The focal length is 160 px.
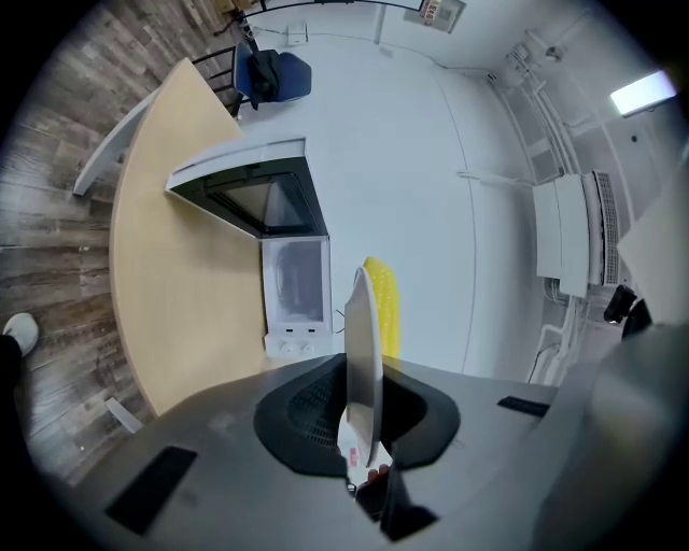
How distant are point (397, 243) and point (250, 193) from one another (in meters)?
0.93

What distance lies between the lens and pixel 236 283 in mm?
375

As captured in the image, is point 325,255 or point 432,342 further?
point 432,342

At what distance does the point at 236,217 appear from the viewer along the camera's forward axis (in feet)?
1.01

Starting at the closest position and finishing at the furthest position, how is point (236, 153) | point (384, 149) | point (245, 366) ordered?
1. point (236, 153)
2. point (245, 366)
3. point (384, 149)

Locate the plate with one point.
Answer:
(362, 355)

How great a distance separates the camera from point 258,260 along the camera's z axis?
1.575ft

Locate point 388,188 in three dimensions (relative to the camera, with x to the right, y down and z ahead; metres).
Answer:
(0.270, -0.553, 0.966)

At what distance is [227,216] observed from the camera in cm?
29.5

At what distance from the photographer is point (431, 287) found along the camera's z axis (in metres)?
1.05

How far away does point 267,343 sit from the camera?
1.539 feet

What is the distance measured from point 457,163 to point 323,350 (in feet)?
4.94

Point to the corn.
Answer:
[383,307]

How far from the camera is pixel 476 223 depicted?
101.8 centimetres

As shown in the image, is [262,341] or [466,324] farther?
[466,324]

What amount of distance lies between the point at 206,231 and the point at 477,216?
5.040 feet

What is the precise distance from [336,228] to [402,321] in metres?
0.76

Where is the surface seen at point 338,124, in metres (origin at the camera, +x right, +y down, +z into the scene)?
(-0.055, -1.049, 0.898)

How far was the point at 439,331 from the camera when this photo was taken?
1.09 meters
